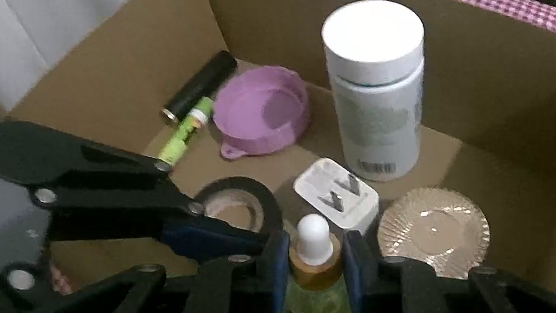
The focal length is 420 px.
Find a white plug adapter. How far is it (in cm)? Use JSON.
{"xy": [336, 195], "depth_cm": 22.5}
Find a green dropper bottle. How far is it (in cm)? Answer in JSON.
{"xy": [315, 281], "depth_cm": 13.0}
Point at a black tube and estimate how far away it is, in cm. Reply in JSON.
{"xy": [200, 84], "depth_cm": 34.3}
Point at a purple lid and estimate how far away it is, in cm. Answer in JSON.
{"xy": [264, 114], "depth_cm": 32.3}
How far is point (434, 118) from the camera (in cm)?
28.9
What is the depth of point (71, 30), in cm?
102.5
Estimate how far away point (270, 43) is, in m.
0.338
